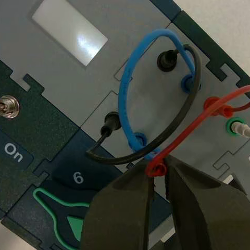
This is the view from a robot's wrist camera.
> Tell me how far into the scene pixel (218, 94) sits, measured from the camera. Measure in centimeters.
Approx. 15 centimeters
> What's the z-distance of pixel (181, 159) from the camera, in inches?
Approx. 7 inches
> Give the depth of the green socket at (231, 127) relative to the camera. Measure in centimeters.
Approx. 16 centimeters
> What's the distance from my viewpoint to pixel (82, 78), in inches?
Approx. 6 inches
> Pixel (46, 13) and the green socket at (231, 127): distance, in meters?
Approx. 0.15 meters
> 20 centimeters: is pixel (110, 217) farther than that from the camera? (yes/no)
No
